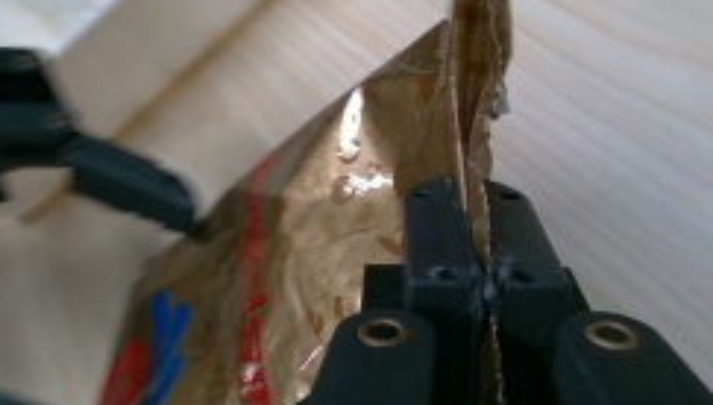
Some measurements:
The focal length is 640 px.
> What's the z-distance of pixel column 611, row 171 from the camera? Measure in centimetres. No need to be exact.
about 17 centimetres
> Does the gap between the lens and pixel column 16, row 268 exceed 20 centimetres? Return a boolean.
true
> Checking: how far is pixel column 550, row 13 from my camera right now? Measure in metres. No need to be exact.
about 0.21 metres
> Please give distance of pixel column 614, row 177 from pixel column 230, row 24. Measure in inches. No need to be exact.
about 7 inches
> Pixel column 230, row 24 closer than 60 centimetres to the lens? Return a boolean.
true
